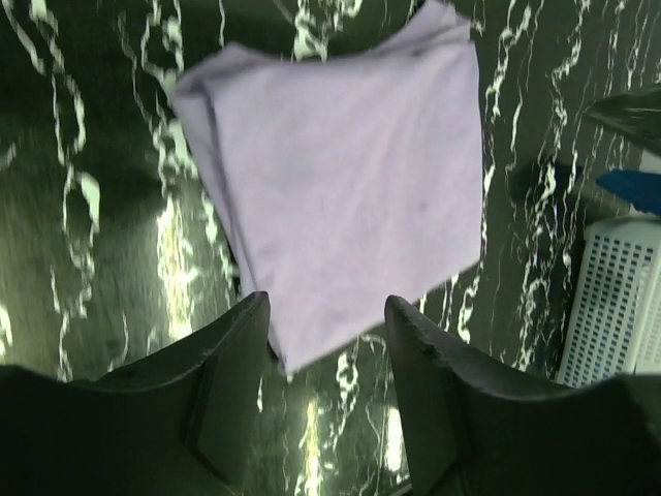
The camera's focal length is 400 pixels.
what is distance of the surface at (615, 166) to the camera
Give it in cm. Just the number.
58.7
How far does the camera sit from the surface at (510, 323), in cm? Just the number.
53.2
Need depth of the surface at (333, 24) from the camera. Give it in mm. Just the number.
290
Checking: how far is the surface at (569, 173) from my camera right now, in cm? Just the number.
52.2
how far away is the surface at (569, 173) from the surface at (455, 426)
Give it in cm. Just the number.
55.3
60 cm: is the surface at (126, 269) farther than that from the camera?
No.
